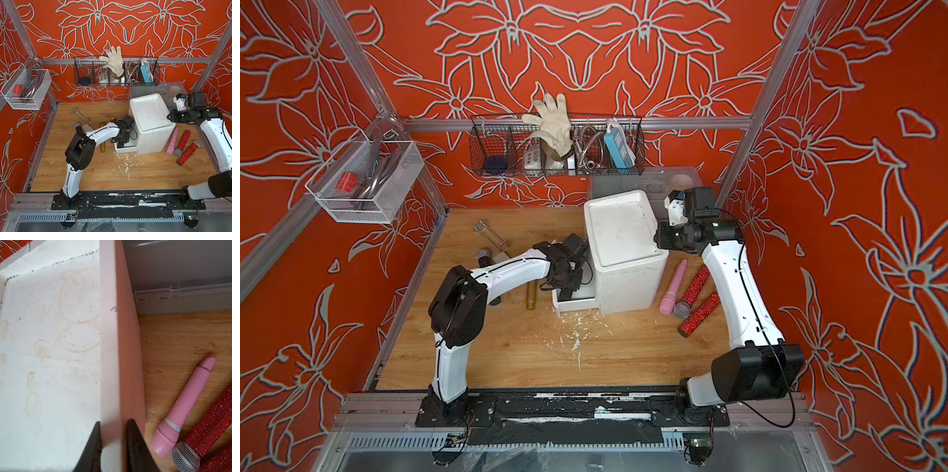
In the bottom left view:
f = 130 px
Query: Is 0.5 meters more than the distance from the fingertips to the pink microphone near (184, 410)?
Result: yes
